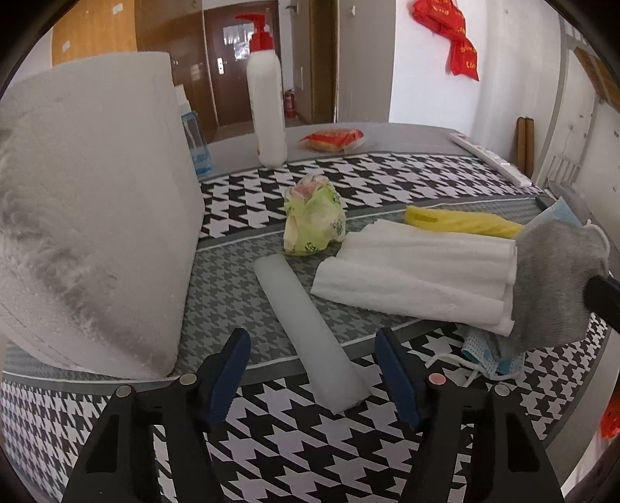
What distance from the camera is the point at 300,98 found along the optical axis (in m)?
2.621

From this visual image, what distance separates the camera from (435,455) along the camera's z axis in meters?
0.041

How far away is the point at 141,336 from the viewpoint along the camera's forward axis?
0.087 m

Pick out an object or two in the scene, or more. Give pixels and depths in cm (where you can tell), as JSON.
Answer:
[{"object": "red snack packet", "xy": [333, 139], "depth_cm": 28.1}, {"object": "yellow cloth", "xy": [461, 224]}, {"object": "houndstooth cloth", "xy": [310, 445], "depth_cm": 9.3}, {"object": "crumpled green bag", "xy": [312, 217], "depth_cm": 15.6}, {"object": "big white foam block", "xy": [89, 217]}, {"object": "white foam strip", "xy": [306, 329], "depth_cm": 12.7}]

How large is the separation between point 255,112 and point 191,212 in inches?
5.44

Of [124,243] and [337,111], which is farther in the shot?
[337,111]

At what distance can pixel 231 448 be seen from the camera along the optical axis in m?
0.091

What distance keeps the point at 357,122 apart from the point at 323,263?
0.387 m

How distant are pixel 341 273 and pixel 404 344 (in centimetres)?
5.7

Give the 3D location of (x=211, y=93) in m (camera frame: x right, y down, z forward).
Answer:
(-1.430, -2.512, 2.477)

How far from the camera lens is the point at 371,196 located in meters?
0.223

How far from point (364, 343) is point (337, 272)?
0.045 metres

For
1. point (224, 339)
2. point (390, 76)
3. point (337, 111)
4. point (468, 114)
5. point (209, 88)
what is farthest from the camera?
point (209, 88)

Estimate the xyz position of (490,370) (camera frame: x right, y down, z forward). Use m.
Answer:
(0.109, 0.061, 0.105)

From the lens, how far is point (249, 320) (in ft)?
0.460

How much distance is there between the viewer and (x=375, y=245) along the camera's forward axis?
0.151m

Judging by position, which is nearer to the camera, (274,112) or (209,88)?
(274,112)

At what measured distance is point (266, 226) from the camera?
19.6cm
